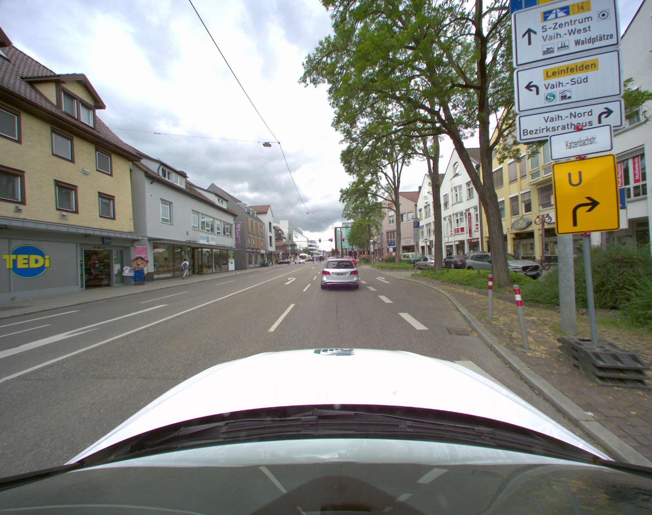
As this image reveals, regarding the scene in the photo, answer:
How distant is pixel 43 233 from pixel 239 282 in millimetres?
9267

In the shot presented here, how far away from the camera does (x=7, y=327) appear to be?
20.9 ft

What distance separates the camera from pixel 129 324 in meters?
5.91

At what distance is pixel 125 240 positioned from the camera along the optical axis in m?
16.1

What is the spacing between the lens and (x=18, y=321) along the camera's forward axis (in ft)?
23.7

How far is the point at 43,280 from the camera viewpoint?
11520 mm

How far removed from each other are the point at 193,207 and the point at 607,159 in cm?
2792

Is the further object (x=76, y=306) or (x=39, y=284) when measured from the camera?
(x=39, y=284)

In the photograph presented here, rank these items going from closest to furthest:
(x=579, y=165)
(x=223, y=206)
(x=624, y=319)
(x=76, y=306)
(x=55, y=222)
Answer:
(x=579, y=165) < (x=624, y=319) < (x=76, y=306) < (x=55, y=222) < (x=223, y=206)

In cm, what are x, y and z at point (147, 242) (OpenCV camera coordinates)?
(-1364, -99, 1815)

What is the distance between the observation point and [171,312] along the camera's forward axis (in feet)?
23.1

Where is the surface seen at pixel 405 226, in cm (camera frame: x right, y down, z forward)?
(1679, -647, 5494)

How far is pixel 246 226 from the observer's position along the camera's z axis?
39.7 meters

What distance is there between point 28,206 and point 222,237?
1982 centimetres

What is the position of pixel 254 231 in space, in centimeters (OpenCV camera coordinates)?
(-1350, -429, 4320)

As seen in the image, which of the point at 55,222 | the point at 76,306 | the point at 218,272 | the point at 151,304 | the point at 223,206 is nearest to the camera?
the point at 151,304

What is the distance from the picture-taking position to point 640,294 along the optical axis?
452 cm

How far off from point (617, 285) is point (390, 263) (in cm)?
2215

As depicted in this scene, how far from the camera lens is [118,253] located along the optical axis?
16.3m

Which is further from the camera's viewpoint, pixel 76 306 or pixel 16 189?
pixel 16 189

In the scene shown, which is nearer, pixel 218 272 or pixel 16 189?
pixel 16 189

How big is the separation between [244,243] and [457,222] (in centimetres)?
3162

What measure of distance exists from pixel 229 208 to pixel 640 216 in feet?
139
